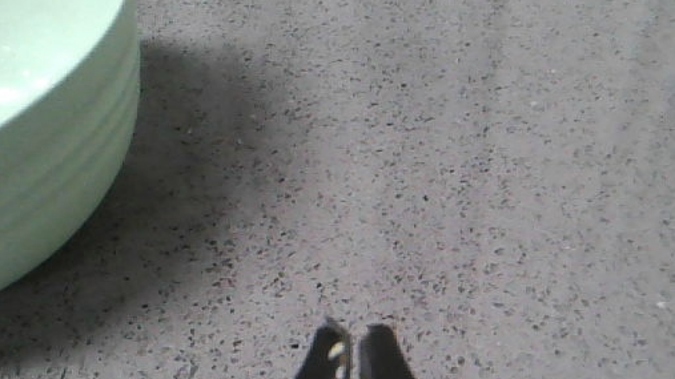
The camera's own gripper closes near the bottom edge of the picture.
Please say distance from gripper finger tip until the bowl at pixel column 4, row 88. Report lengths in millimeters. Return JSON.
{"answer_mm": 269}

